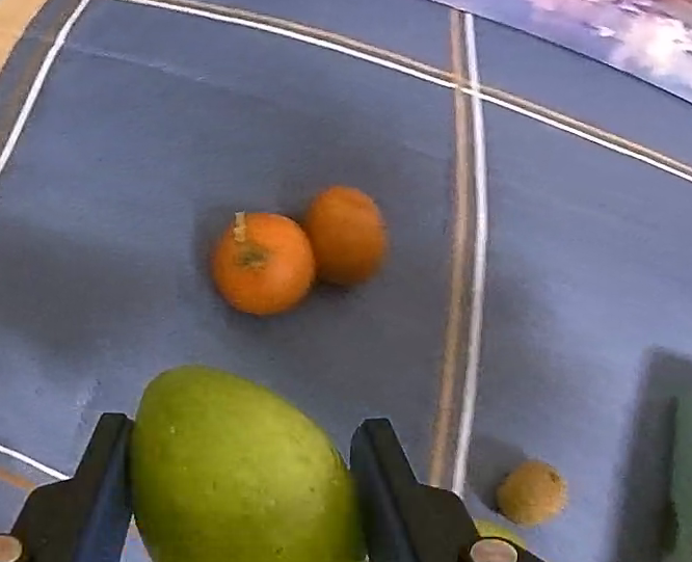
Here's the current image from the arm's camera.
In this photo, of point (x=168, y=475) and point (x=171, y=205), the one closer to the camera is point (x=168, y=475).
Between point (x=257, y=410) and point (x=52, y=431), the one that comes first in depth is point (x=257, y=410).
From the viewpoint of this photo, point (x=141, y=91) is 257 millimetres away.
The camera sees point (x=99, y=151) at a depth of 238 millimetres.
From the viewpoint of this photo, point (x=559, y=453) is 241 millimetres away.
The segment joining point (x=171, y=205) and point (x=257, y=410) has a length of 154 millimetres.
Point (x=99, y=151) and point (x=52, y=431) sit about 114 millimetres from each other.
